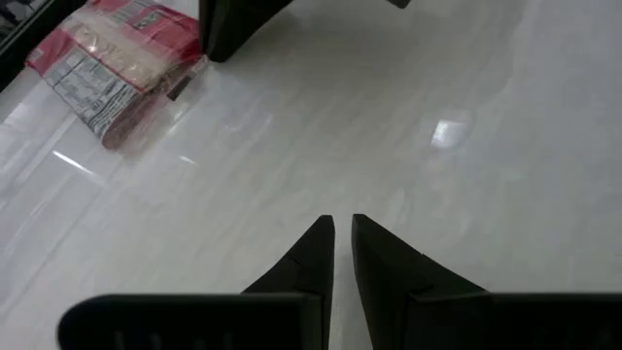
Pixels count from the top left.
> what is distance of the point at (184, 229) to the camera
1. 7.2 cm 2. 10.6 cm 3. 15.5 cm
3.
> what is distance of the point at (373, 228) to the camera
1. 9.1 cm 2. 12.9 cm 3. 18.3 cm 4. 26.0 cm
1.
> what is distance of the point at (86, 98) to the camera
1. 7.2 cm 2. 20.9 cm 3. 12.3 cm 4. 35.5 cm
2.
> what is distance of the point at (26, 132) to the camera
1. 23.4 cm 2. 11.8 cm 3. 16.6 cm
1.
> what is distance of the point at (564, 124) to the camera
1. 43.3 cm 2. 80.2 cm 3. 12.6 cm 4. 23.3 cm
3.
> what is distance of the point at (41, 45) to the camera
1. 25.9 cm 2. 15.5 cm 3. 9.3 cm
1.
